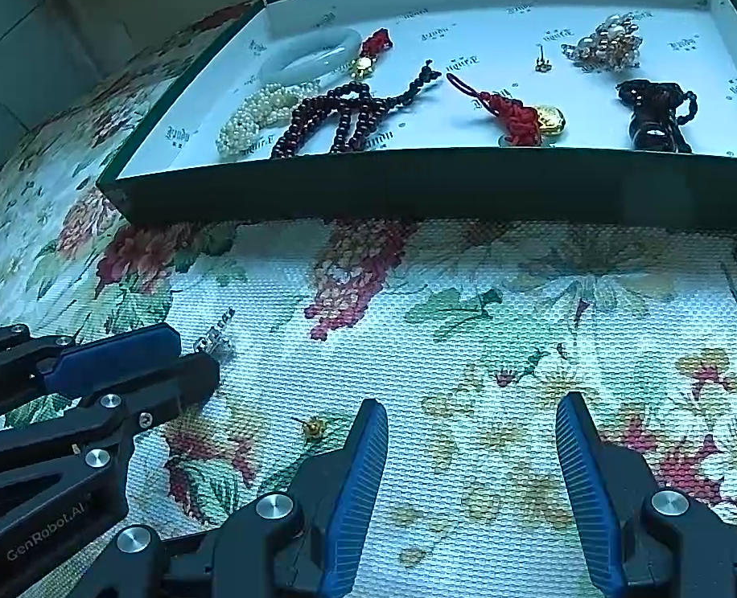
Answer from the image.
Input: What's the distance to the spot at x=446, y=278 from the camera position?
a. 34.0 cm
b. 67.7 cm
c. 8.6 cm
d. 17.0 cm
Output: d
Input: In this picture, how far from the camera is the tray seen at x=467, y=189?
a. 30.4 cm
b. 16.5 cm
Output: b
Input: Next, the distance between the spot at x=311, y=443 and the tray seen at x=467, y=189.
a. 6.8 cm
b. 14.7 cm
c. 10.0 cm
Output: c
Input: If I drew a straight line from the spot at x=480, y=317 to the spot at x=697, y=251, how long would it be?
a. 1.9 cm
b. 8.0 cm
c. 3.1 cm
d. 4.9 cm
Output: b
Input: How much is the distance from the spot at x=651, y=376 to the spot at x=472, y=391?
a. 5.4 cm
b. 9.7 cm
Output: a
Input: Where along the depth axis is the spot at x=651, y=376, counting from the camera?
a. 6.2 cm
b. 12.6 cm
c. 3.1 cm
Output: b
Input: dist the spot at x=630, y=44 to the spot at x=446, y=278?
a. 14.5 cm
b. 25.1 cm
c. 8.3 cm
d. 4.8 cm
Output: a
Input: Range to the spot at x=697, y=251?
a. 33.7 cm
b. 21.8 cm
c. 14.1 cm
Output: c
